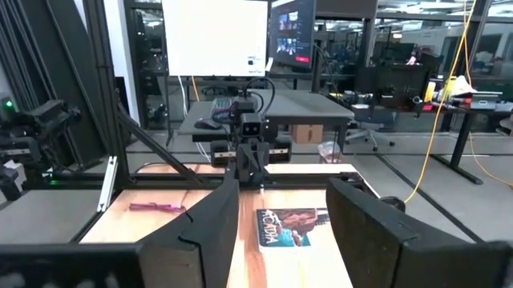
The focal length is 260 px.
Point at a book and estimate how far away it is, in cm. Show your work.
Location: (285, 225)
Opposite edges: (257, 230), (319, 226)
Apparent size = sqrt((319 - 257)^2 + (230 - 226)^2) = 62 px
Real size ≈ 14.8 cm
Depth = focal length * real size / apparent size = 260 * 14.8 / 62 = 62.1 cm
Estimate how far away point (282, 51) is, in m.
1.304
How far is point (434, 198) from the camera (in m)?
2.281
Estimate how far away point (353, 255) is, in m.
0.083
